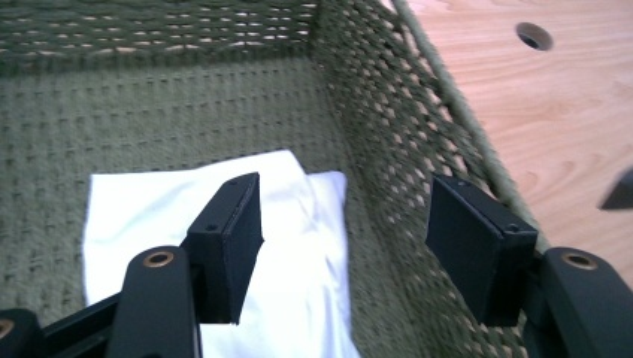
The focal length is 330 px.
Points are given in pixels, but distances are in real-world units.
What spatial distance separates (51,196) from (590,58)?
55.9 cm

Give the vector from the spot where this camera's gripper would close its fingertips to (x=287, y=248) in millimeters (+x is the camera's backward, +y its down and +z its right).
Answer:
(-76, 33, -27)

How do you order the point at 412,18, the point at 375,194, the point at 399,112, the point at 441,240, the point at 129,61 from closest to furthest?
the point at 441,240 → the point at 412,18 → the point at 399,112 → the point at 375,194 → the point at 129,61

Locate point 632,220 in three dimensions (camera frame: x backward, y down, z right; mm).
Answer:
(-286, 36, 280)

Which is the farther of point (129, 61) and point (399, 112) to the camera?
point (129, 61)

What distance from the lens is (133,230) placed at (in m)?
0.19

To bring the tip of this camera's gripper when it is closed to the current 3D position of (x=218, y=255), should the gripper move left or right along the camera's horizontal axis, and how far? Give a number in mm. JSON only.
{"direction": "left", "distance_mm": 31}

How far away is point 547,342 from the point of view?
2.49 inches

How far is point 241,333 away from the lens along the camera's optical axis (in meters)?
0.16

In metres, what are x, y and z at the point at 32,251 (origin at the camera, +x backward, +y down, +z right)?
(-0.192, 0.043, -0.170)

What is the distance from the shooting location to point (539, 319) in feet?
0.21

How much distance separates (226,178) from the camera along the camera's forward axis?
8.19 inches

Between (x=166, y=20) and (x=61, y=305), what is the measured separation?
0.691 feet

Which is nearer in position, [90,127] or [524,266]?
[524,266]

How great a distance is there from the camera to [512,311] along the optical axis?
2.89 inches

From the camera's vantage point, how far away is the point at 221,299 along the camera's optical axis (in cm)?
7.3

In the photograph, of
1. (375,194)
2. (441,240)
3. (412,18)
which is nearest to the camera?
(441,240)

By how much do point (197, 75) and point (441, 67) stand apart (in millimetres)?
202

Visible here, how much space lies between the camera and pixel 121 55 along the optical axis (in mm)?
268

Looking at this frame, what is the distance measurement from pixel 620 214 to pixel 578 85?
6.23 inches

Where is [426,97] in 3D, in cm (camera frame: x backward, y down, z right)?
(-16.4, -4.1, 5.6)

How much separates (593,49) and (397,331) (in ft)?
1.43

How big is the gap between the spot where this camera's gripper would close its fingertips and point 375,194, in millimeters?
121

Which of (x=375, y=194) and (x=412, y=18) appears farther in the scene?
(x=375, y=194)

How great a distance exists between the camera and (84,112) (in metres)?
0.24

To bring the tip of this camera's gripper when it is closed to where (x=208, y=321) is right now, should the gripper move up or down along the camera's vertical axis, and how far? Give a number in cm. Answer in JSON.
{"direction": "down", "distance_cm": 2.6}

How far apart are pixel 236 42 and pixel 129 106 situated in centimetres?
10.7
